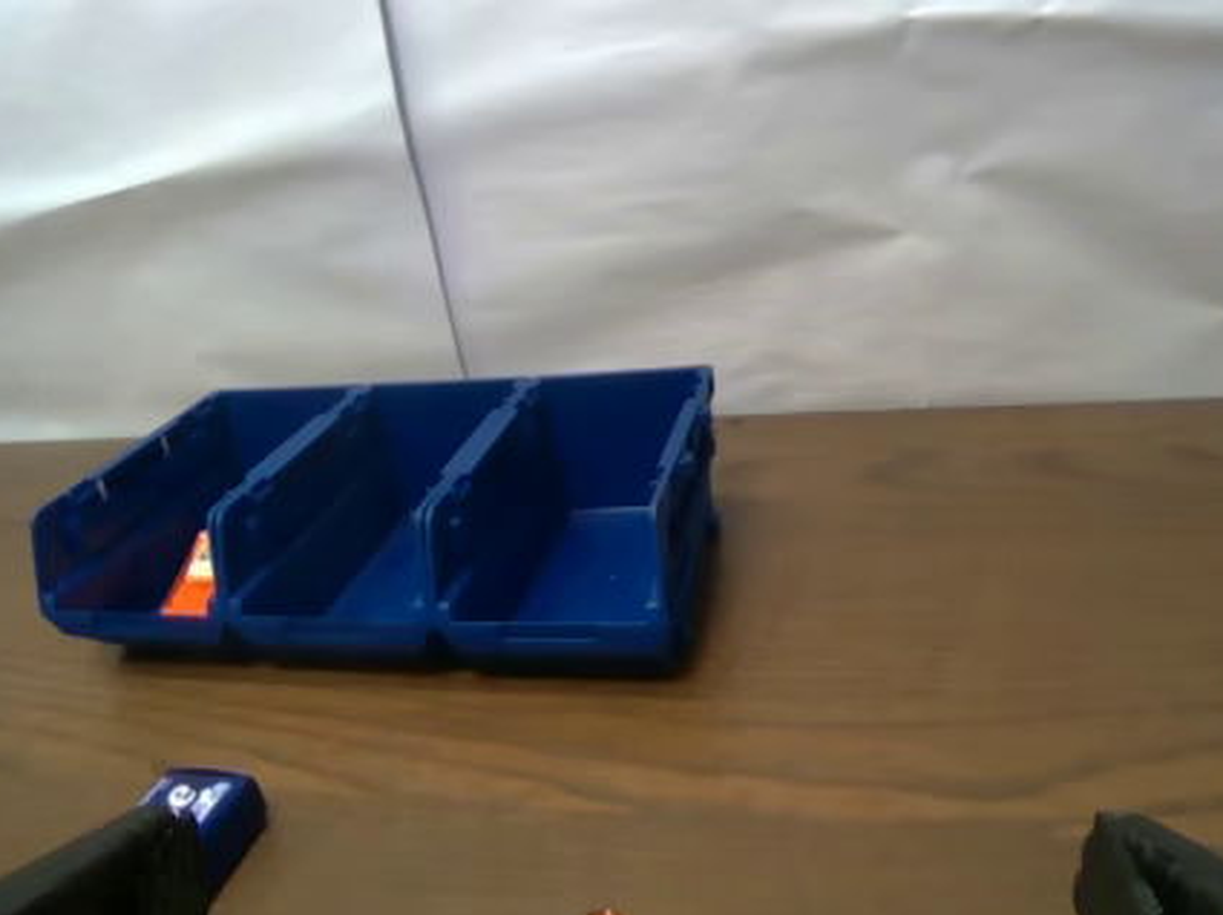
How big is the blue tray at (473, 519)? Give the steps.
Physical span ≈ 31.0 cm
Edges: (38, 516), (715, 516)
Span in pixels = 715 - 38 = 677 px
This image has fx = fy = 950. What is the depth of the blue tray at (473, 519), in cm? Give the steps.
Depth = focal length · physical span / span in pixels = 950 · 31.0 / 677 = 43.5 cm
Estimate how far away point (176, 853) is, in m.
0.09
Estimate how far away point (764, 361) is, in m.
0.59
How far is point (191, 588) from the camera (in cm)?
45.3
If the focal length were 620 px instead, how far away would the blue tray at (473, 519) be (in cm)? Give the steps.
Depth = focal length · physical span / span in pixels = 620 · 31.0 / 677 = 28.4 cm
